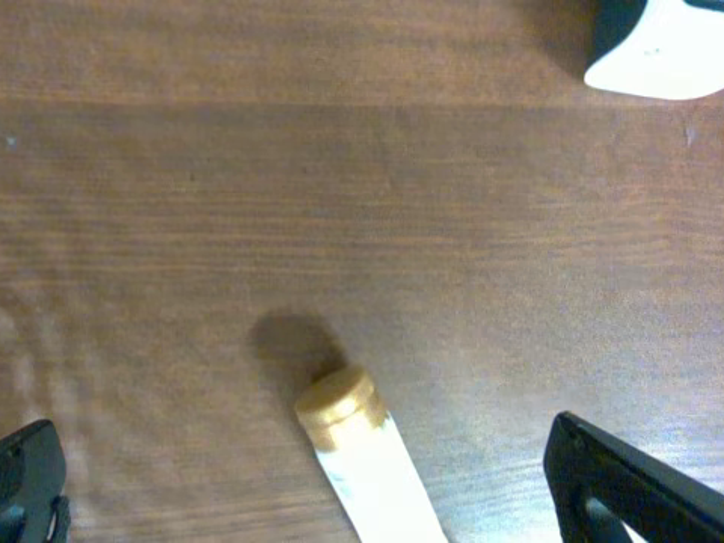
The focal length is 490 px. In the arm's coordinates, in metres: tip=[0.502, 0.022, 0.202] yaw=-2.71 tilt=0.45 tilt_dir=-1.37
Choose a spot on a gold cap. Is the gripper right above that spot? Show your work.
Gold cap: pixel (341, 408)
Spot straight below the gripper: (269, 319)
Gap right in the image ≈ 0.038 m
Gap up in the image ≈ -0.043 m
Image right, in the arm's axes = (cos(yaw), sin(yaw)) = (cos(-2.71), sin(-2.71)) = (-0.908, -0.418)
Image up, in the arm's axes = (-sin(yaw), cos(yaw)) = (0.418, -0.908)
Move = gap right × image right + gap up × image up = 0.038 × (-0.908, -0.418) + (-0.043) × (0.418, -0.908) = (-0.052, 0.023) m
New position = tip + move = (0.502, 0.022) + (-0.052, 0.023) = (0.450, 0.045) m
Distance to move = √((-0.052)² + 0.023²) = 0.057 m
Lined up (within 0.02 m)? 0.057 ≥ 0.02, so no
